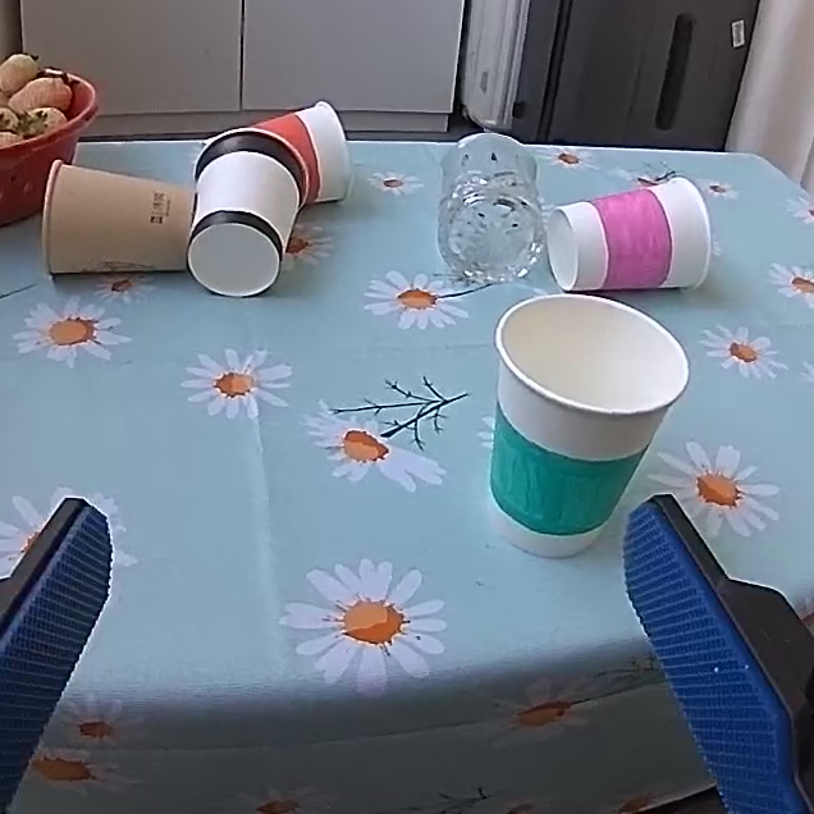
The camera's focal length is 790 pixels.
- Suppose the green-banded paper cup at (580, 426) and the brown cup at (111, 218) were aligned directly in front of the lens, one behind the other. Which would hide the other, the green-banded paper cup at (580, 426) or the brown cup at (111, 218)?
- the green-banded paper cup
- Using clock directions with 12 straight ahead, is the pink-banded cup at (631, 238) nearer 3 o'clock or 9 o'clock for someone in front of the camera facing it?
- 9 o'clock
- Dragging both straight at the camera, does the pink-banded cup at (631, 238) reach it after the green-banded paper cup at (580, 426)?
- yes
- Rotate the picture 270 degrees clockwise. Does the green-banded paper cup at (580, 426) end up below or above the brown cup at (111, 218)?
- above
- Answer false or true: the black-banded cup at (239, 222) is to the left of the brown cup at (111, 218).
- false
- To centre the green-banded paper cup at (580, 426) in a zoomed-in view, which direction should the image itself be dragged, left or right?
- left
